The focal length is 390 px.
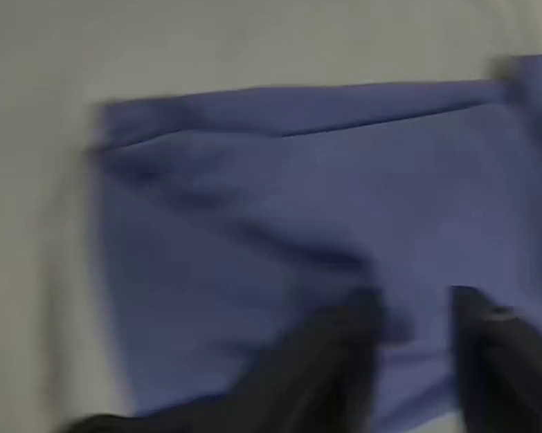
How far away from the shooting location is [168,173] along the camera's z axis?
0.174 metres

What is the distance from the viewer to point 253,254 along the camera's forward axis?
171 mm

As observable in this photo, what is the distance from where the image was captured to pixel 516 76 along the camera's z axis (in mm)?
218

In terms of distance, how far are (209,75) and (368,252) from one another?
0.118 m

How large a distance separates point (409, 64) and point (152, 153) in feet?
0.510

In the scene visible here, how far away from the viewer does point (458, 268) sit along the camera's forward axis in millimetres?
177

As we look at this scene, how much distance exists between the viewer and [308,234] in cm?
17.4

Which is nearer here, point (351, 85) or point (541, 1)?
point (351, 85)

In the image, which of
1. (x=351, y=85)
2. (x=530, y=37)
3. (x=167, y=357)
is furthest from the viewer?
(x=530, y=37)

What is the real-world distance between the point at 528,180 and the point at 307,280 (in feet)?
0.468

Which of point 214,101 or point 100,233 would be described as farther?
point 214,101

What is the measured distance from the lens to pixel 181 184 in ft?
0.571

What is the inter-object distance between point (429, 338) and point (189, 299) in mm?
104

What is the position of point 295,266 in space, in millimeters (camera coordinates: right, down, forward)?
(10, 22, 172)

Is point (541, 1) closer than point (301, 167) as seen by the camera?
No

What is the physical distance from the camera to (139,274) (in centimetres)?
16.4

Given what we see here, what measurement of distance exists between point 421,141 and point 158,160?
13.2 cm

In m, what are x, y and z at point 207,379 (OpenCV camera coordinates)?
(-0.029, 0.065, 0.156)

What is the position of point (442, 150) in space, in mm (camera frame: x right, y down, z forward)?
(91, -34, 194)

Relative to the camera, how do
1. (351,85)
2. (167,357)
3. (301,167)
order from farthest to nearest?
(351,85)
(301,167)
(167,357)

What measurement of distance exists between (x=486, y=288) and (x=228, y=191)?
0.132m

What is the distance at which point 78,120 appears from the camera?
7.11 inches

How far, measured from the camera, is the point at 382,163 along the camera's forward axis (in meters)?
0.188
